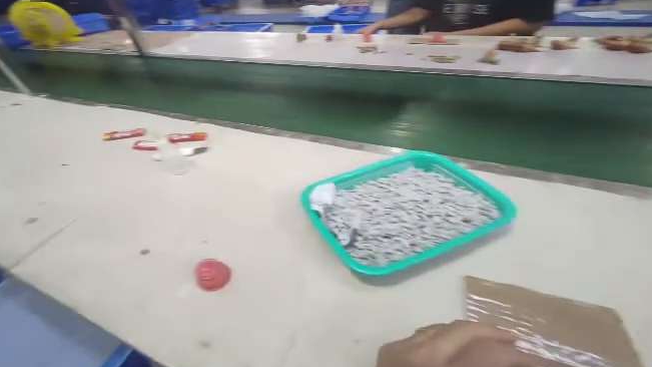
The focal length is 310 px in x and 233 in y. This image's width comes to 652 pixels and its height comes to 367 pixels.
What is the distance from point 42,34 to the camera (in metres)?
1.195

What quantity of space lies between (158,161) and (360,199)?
0.365 meters

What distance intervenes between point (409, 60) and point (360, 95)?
0.650 ft

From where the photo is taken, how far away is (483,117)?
3.803ft

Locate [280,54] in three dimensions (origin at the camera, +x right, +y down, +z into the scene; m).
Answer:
(-0.181, -0.689, 1.146)

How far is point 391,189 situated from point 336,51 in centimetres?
86.7

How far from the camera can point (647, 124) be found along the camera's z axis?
1.512m

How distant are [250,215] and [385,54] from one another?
81.3cm

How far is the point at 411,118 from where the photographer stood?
0.895 meters

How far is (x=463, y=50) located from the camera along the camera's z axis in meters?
0.873

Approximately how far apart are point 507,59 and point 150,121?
93.7 centimetres

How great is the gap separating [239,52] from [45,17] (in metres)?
1.050

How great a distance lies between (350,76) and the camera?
1.091m

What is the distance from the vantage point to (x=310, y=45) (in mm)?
1086

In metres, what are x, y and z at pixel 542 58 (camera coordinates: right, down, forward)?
(0.579, -0.441, 0.833)

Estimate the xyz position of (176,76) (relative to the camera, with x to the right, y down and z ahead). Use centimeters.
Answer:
(-57.0, -53.1, 105.5)

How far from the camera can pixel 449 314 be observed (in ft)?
1.213

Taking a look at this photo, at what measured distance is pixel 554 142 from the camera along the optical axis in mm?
1412
